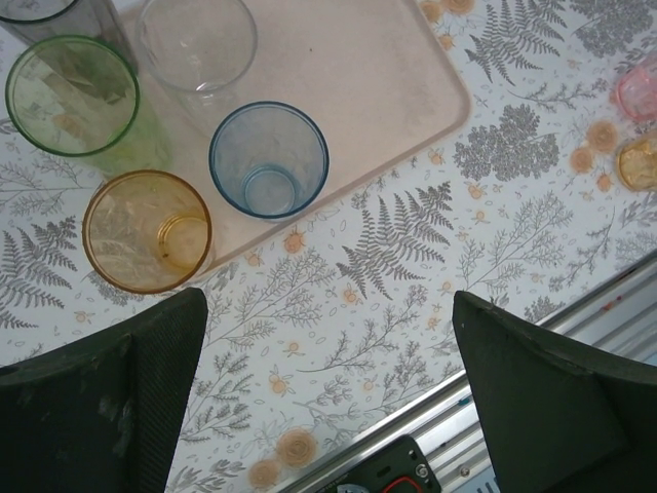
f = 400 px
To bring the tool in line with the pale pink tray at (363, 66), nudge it right.
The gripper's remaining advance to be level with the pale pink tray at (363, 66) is 354 mm.
